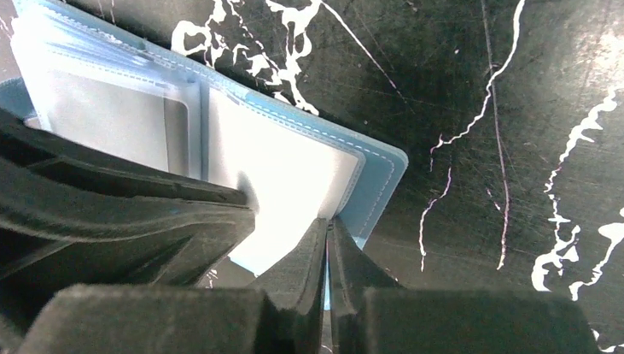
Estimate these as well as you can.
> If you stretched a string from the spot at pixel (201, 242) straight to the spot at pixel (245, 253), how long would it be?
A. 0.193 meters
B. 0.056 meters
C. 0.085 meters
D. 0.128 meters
B. 0.056 meters
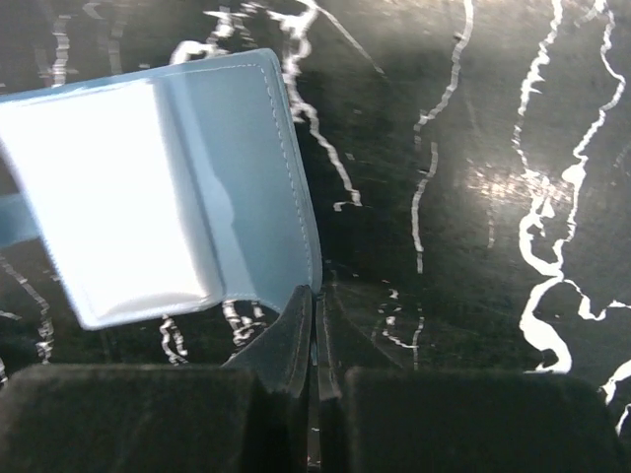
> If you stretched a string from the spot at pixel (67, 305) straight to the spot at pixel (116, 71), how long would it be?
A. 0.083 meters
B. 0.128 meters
B. 0.128 meters
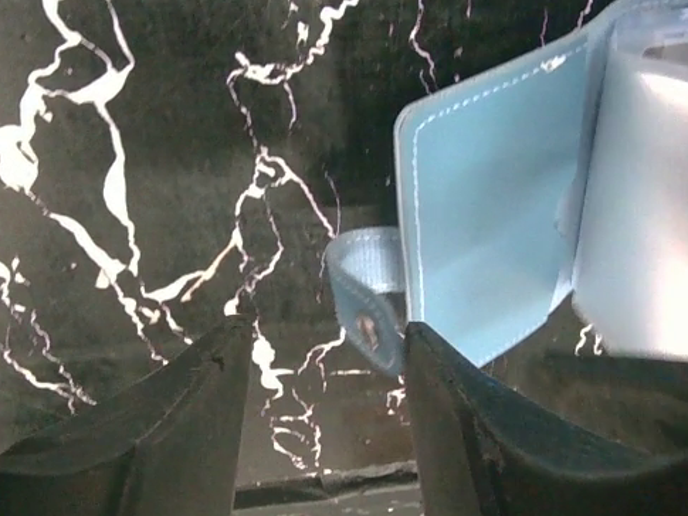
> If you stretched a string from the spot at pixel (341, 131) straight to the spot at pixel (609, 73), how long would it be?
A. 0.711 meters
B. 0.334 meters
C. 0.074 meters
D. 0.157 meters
C. 0.074 meters
